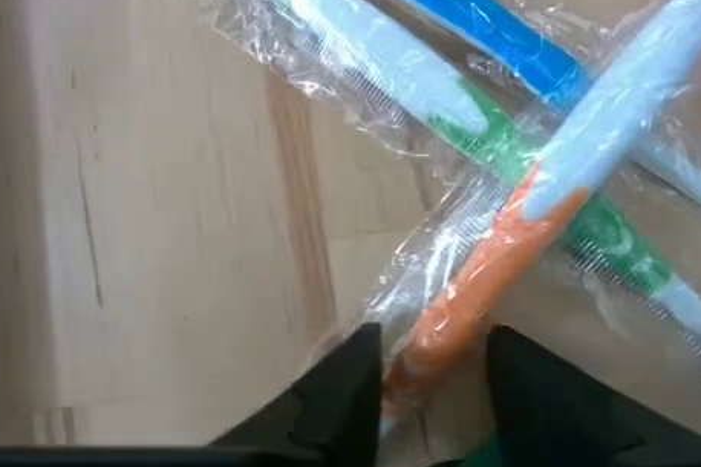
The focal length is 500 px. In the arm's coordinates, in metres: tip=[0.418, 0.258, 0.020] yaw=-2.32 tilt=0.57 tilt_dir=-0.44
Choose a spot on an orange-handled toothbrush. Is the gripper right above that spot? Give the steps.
Orange-handled toothbrush: at (476, 290)
Going straight down, the gripper lands at: (440, 356)
Error right in the picture ≈ 0.009 m
Error up in the picture ≈ 0.011 m
Picture right, in the arm's axes = (cos(yaw), sin(yaw)) = (cos(-2.32), sin(-2.32)) = (-0.681, -0.732)
Picture up, in the arm's axes = (-sin(yaw), cos(yaw)) = (0.732, -0.681)
Move = error right · picture right + error up · picture up = 0.009 · (-0.681, -0.732) + 0.011 · (0.732, -0.681) = (0.002, -0.014) m
Goal = tip + move = (0.418, 0.258) + (0.002, -0.014) = (0.420, 0.244) m
Distance to move = √(0.002² + (-0.014)²) = 0.014 m
Lined up (within 0.02 m)? 0.014 < 0.02, so yes
